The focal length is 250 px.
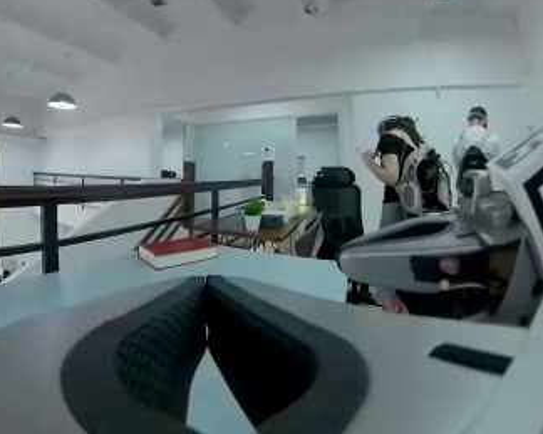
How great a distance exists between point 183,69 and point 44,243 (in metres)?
4.580

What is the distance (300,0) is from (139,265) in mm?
4341

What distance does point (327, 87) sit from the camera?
393.1 cm

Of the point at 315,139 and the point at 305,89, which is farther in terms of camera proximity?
the point at 315,139

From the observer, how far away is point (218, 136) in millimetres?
5512

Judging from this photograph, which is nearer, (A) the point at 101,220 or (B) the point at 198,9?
(A) the point at 101,220

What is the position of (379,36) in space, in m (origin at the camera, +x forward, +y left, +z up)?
(3.591, -2.003, 2.901)

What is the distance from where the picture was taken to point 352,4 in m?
3.479

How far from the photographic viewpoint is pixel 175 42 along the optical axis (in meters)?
4.001

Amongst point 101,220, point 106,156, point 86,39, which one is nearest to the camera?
point 101,220

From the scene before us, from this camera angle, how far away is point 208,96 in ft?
13.849

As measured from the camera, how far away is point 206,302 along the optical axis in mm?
111

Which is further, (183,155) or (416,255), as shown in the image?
(183,155)

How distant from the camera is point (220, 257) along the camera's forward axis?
1.051 m

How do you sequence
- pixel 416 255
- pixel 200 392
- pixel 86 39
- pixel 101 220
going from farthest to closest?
1. pixel 86 39
2. pixel 101 220
3. pixel 200 392
4. pixel 416 255

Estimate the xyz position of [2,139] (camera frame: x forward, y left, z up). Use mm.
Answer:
(3571, 6085, 1451)

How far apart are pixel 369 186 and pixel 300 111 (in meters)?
2.054

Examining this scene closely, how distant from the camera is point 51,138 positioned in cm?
476.8

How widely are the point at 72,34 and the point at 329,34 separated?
4851 mm

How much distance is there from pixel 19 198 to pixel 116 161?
16.176ft

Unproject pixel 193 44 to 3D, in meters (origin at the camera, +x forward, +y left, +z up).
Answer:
(3.967, 1.391, 3.310)

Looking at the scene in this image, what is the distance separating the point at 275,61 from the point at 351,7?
1691 mm

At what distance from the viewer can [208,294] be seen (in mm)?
111
